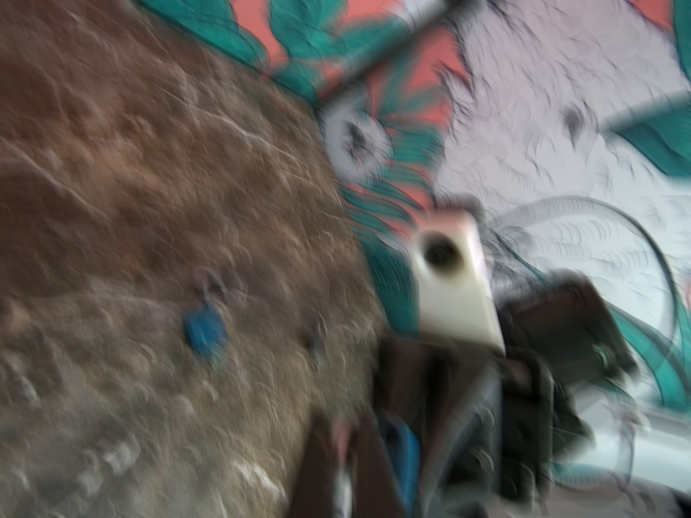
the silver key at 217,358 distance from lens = 13.4in
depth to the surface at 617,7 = 22.2in
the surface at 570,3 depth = 23.4in
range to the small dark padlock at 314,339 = 18.9in
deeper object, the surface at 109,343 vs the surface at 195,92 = the surface at 195,92
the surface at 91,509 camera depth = 9.1in
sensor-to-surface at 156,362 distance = 11.6in
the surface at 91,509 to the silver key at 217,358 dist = 5.2in
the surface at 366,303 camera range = 27.0in
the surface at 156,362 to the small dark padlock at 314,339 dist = 8.8in
